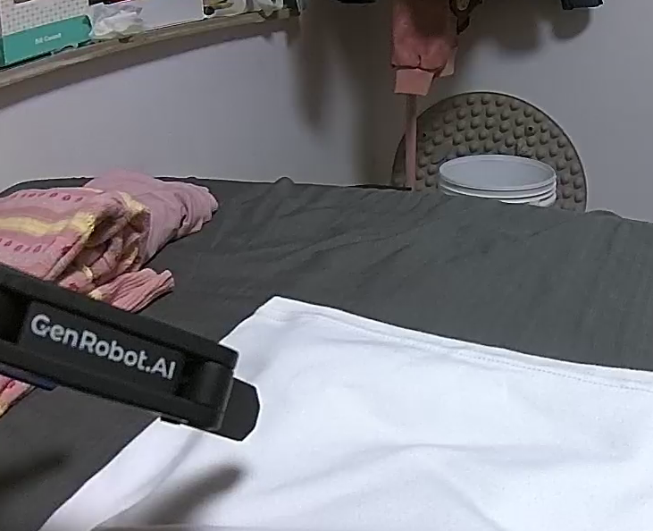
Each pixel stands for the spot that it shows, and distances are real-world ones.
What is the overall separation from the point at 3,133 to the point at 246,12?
57.0 cm

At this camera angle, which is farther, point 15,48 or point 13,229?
point 15,48

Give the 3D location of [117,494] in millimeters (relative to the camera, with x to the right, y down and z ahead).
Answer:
(-79, 77, 223)

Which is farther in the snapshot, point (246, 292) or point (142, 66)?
point (142, 66)

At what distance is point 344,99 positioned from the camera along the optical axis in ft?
5.325

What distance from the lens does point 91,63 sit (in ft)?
3.044

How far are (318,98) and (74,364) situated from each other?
56.64 inches

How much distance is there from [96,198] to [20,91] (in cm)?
51.9

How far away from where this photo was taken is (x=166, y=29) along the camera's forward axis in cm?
103.4

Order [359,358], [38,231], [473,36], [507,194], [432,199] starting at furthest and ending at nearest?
1. [473,36]
2. [507,194]
3. [432,199]
4. [38,231]
5. [359,358]

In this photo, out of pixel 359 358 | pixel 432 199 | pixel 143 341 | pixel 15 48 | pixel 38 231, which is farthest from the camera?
pixel 15 48

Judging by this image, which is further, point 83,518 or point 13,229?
point 13,229

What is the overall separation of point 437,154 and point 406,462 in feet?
5.095

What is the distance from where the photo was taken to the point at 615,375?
0.236m

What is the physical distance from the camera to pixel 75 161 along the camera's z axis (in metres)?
0.933

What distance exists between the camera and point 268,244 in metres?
0.507

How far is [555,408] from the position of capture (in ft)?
0.707

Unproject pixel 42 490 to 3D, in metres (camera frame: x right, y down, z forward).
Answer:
(-0.141, 0.097, 0.286)

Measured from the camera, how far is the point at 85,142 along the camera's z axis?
945 millimetres

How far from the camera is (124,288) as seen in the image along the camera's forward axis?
0.453m

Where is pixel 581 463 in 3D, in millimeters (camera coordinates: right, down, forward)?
(80, 62, 192)

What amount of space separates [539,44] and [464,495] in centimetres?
151.5

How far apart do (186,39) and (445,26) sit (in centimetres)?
53.8
